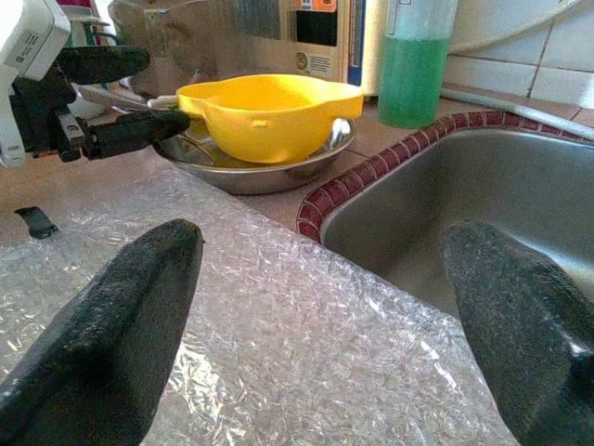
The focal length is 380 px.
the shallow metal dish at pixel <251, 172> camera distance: 253 millimeters.
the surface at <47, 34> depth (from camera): 189 millimeters.
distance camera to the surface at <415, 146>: 359 millimeters.
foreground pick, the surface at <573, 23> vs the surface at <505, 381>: The surface at <505, 381>.
